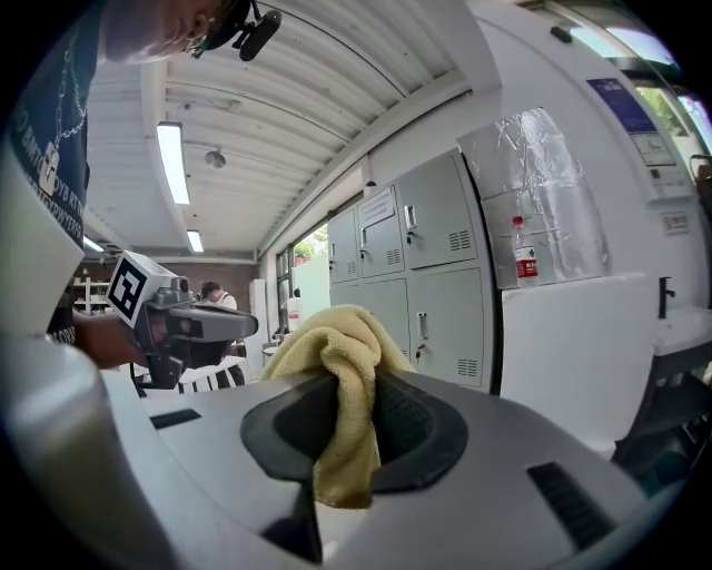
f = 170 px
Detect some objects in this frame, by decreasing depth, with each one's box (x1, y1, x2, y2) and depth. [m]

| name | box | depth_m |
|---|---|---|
| gray metal locker | [329, 285, 362, 306] | 1.048 |
| gray metal locker | [328, 210, 358, 284] | 1.032 |
| gray metal locker | [357, 187, 404, 278] | 0.805 |
| gray metal locker | [358, 279, 411, 357] | 0.780 |
| gray metal locker | [395, 154, 477, 269] | 0.597 |
| gray metal locker | [407, 269, 484, 387] | 0.576 |

